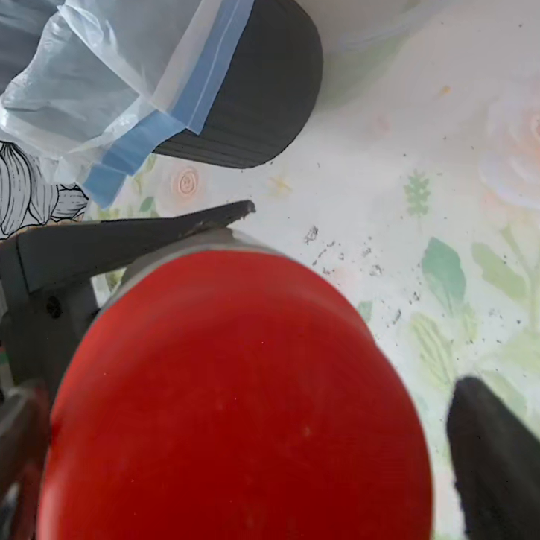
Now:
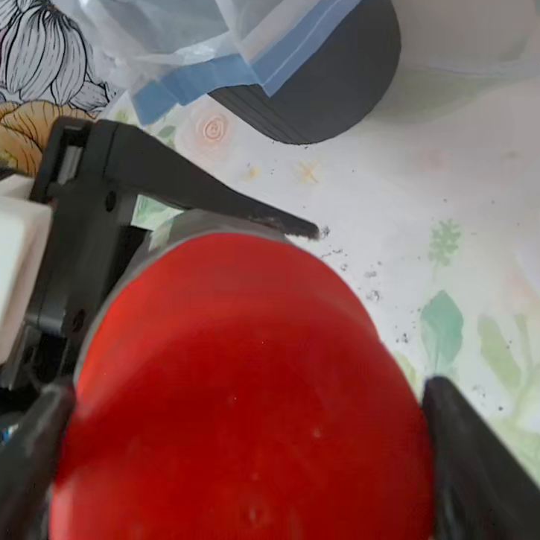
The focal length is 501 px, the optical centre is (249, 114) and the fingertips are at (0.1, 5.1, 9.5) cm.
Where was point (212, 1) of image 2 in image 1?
[113, 74]
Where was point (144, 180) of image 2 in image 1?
[68, 271]
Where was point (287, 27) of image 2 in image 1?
[189, 67]
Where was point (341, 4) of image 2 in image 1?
[232, 27]
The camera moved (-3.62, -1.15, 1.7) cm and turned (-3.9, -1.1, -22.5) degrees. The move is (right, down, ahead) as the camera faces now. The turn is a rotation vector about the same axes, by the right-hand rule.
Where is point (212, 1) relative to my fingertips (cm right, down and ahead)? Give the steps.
Match in image 1: (113, 74)
Lens distortion: small
With the camera's turn undone = (113, 74) rotated by (3.9, 1.1, 22.5) degrees = (154, -7)
Parallax in x = 154 − 212 = -58 px
Pixels from centre = 154 − 249 = -95 px
Depth = (focal length × move right − pixels from centre × move ahead) / parallax = (501 × (-3.62) − (-95) × 1.7) / (-58) = (-1813.62 − (-161.5)) / (-58) = -1652.12 / (-58) = 28.5 cm
Right of the camera ≈ -2.1 cm
Down from the camera ≈ -6.0 cm
Offset = (right, down, depth) − fingertips = (-2.1, -6.0, 28.5) − (0.1, 5.1, 9.5) = (-2.2, -11.1, 19.0) cm
Would closing now pinch that exact spot? no
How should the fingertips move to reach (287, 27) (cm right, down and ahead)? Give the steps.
Match in image 1: (189, 67)
Lens distortion: small
With the camera's turn undone = (189, 67) rotated by (3.9, 1.1, 22.5) degrees = (227, 16)
Parallax in x = 227 − 287 = -60 px
Pixels from centre = 227 − 249 = -22 px
Depth = (focal length × move right − pixels from centre × move ahead) / parallax = (501 × (-3.62) − (-22) × 1.7) / (-60) = (-1813.62 − (-37.4)) / (-60) = -1776.22 / (-60) = 29.6 cm
Right of the camera ≈ 2.3 cm
Down from the camera ≈ -4.8 cm
Offset = (right, down, depth) − fingertips = (2.3, -4.8, 29.6) − (0.1, 5.1, 9.5) = (2.2, -9.9, 20.1) cm
Would closing now pinch that exact spot? no
